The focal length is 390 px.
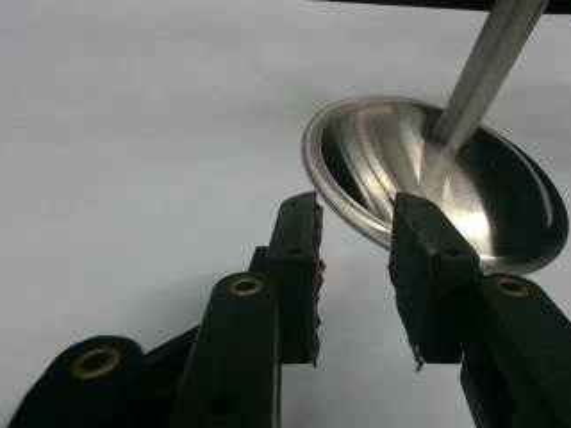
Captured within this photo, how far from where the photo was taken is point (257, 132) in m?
0.210

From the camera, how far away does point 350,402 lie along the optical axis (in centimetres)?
11.6

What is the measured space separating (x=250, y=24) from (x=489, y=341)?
315 mm

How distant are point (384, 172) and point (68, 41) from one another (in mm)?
209

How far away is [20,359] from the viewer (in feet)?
0.377

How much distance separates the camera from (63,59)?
0.234 meters

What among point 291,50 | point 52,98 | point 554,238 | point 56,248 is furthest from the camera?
point 291,50

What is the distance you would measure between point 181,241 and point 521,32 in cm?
16.3

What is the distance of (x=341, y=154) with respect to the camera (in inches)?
7.87

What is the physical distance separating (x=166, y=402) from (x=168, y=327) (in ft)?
0.214

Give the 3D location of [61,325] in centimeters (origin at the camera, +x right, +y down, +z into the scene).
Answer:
(-6.8, 3.4, 12.3)

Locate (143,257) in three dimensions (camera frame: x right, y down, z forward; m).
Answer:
(-0.051, 0.016, 0.145)

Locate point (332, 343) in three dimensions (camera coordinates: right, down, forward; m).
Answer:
(0.016, 0.044, 0.130)

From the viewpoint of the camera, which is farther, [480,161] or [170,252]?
[480,161]

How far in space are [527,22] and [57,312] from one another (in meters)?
0.202

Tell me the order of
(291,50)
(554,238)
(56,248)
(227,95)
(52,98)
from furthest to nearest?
(291,50), (227,95), (52,98), (554,238), (56,248)

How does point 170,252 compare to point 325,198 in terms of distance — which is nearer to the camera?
point 170,252

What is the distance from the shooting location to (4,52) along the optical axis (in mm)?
229

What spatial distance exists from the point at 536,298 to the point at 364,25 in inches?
13.93

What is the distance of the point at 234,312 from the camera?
0.066 meters

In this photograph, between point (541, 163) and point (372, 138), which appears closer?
point (372, 138)

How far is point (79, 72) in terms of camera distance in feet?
0.742

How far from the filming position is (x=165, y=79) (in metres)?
0.235
